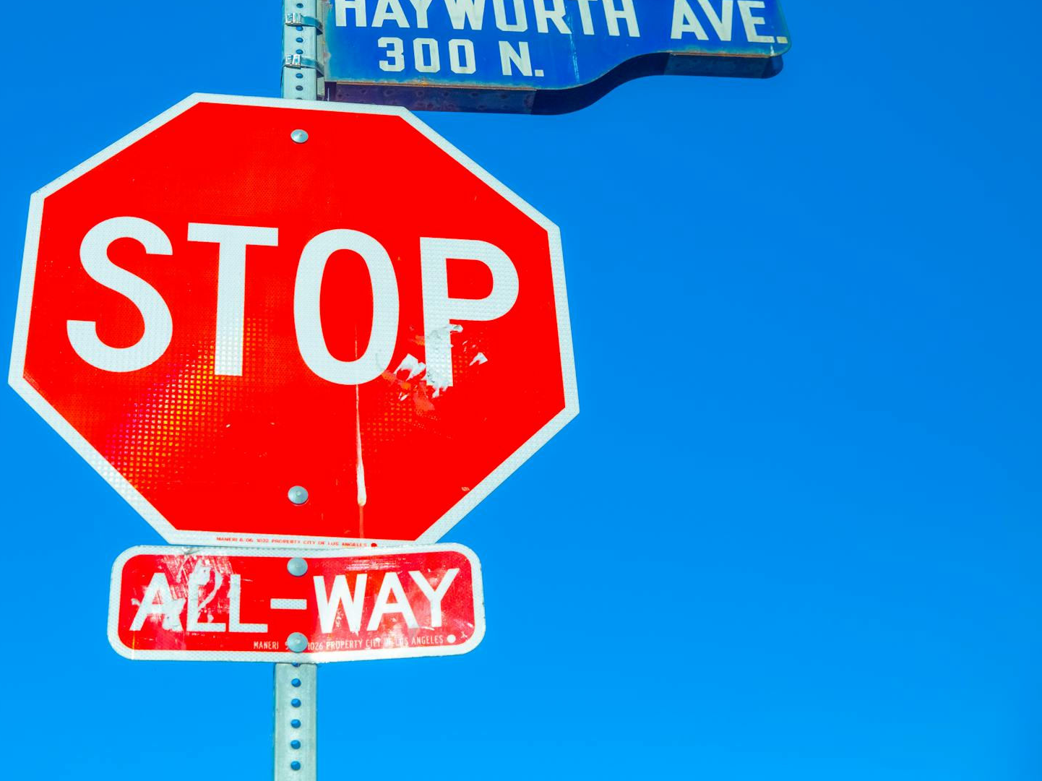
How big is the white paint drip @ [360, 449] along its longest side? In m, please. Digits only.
0.15
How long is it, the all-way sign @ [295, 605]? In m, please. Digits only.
0.44
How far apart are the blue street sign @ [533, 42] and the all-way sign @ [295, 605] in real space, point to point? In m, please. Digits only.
1.10
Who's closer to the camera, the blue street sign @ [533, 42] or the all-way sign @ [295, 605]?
all-way sign
